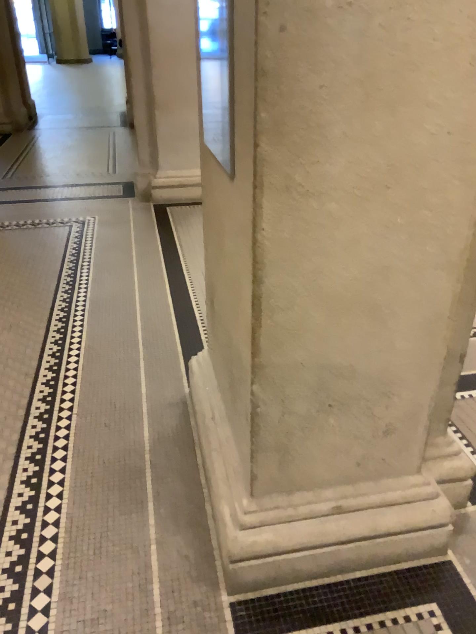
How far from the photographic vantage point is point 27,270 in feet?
12.2

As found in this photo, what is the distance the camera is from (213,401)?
193 centimetres

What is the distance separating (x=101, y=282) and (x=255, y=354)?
7.91 ft

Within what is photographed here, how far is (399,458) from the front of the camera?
1.61 metres

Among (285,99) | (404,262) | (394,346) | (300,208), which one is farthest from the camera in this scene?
(394,346)

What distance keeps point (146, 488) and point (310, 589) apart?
0.68 metres

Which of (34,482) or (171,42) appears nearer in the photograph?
(34,482)

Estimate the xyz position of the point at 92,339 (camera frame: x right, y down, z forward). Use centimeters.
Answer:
(-80, 16, 286)

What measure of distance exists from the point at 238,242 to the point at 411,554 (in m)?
1.17

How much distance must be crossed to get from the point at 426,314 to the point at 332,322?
265 millimetres

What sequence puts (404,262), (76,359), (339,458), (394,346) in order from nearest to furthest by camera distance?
(404,262) < (394,346) < (339,458) < (76,359)

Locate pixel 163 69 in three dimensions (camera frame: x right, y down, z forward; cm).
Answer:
(-66, -218, 468)

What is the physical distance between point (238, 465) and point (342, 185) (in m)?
0.93

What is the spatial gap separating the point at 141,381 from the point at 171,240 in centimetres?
186

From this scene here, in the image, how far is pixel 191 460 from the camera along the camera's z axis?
6.76 ft

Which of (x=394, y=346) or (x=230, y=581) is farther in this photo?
(x=230, y=581)

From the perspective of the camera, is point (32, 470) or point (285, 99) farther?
point (32, 470)

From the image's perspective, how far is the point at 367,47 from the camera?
1.01m

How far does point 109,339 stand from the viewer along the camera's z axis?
9.39 ft

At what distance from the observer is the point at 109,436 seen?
7.15ft

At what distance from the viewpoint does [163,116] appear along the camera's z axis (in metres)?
4.87

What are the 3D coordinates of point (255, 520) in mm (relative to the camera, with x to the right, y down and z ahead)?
(54, 619, 1527)

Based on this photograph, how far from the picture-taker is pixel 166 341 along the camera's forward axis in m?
2.83
